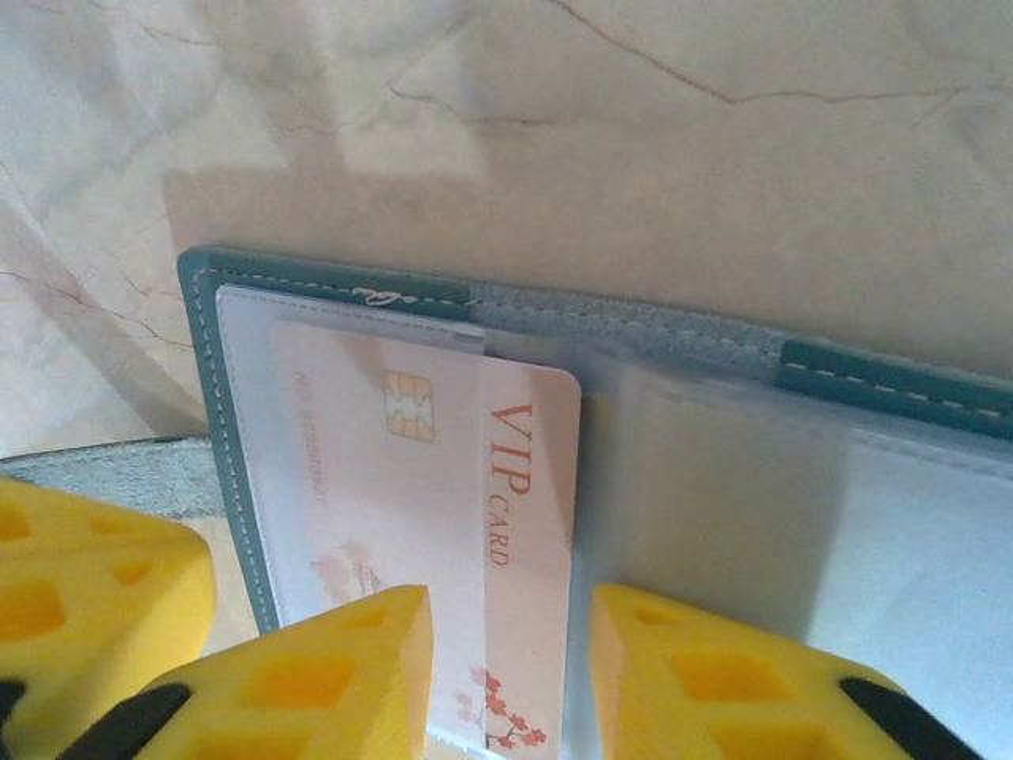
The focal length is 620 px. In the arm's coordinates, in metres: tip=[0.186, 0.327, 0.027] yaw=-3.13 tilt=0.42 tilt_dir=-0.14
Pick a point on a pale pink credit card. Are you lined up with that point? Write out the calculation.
Pale pink credit card: at (434, 458)
Where the gripper would land: (529, 581)
Gap right in the picture ≈ -0.016 m
Gap up in the picture ≈ 0.019 m
Picture right, in the arm's axes = (cos(yaw), sin(yaw)) = (cos(-3.13), sin(-3.13)) = (-1.000, -0.012)
Picture up, in the arm's axes = (-sin(yaw), cos(yaw)) = (0.012, -1.000)
Move = gap right * picture right + gap up * picture up = -0.016 * (-1.000, -0.012) + 0.019 * (0.012, -1.000) = (0.016, -0.019) m
New position = tip + move = (0.186, 0.327) + (0.016, -0.019) = (0.202, 0.308) m
Distance to move = sqrt(0.016^2 + (-0.019)^2) = 0.025 m
Lined up (within 0.02 m)? 0.025 >= 0.02, so no
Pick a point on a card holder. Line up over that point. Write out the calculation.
Card holder: at (814, 491)
Where the gripper would land: (529, 581)
Gap right in the picture ≈ 0.037 m
Gap up in the picture ≈ 0.027 m
Picture right, in the arm's axes = (cos(yaw), sin(yaw)) = (cos(-3.13), sin(-3.13)) = (-1.000, -0.012)
Picture up, in the arm's axes = (-sin(yaw), cos(yaw)) = (0.012, -1.000)
Move = gap right * picture right + gap up * picture up = 0.037 * (-1.000, -0.012) + 0.027 * (0.012, -1.000) = (-0.037, -0.027) m
New position = tip + move = (0.186, 0.327) + (-0.037, -0.027) = (0.149, 0.300) m
Distance to move = sqrt((-0.037)^2 + (-0.027)^2) = 0.046 m
Lined up before moving (within 0.02 m)? 0.046 >= 0.02, so no
